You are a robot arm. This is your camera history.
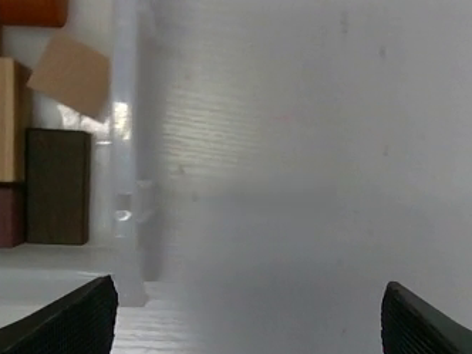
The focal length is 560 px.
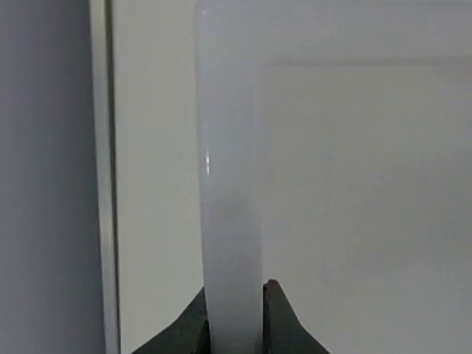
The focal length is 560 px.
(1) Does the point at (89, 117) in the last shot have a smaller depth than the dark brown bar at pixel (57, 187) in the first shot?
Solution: Nope.
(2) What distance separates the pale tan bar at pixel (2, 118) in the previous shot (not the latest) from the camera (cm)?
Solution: 27.5 cm.
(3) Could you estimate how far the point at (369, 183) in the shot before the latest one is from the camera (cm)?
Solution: 31.5 cm.
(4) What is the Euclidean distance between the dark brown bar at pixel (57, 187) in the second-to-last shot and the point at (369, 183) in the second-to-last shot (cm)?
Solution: 17.0 cm.
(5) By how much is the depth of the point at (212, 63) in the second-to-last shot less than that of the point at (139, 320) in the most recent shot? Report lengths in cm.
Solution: 5.0 cm.
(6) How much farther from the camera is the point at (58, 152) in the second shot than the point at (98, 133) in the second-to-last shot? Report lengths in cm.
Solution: 5.5 cm.
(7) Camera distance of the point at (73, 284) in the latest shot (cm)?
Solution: 38.7 cm.
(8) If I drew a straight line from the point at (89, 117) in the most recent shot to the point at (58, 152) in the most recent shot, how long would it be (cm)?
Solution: 3.6 cm.
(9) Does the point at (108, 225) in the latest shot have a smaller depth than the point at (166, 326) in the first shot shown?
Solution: Nope.
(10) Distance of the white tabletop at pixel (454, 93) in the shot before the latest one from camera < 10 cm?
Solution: Nope.
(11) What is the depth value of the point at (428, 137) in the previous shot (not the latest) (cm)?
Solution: 31.7 cm.
